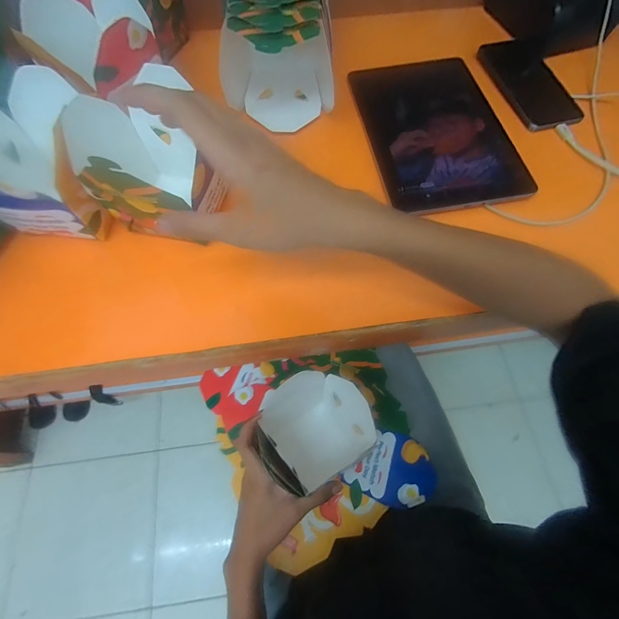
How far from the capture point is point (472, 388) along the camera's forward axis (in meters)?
1.170

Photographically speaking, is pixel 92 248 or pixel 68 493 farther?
pixel 68 493

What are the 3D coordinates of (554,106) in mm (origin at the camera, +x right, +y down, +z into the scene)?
(338, -279, 467)

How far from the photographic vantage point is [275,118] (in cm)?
43.0

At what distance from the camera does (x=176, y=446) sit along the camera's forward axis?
1127 millimetres

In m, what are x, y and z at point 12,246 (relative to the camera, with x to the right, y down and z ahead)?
(-0.322, -0.068, 0.367)

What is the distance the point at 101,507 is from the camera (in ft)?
3.396

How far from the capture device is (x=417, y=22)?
57.3cm

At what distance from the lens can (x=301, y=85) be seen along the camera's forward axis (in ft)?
1.474

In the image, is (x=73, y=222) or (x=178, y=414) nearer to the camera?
(x=73, y=222)

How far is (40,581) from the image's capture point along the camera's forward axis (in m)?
0.945

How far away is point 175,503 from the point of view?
108.3cm

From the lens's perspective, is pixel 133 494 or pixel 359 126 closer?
pixel 359 126

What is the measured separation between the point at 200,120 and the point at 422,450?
19.38 inches

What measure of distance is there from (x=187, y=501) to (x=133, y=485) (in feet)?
0.596

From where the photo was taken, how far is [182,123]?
20.1 cm

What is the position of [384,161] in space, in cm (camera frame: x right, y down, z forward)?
(8.8, -17.4, 39.8)

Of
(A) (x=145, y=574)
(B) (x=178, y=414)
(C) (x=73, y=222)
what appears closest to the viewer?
(C) (x=73, y=222)

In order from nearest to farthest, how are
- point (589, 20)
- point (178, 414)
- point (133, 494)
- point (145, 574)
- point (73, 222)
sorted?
point (73, 222) → point (589, 20) → point (145, 574) → point (133, 494) → point (178, 414)

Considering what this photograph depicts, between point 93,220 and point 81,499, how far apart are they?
108.4cm

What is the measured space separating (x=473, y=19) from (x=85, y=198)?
0.641 metres

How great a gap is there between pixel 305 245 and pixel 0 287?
34.4cm

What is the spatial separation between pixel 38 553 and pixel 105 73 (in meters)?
1.274
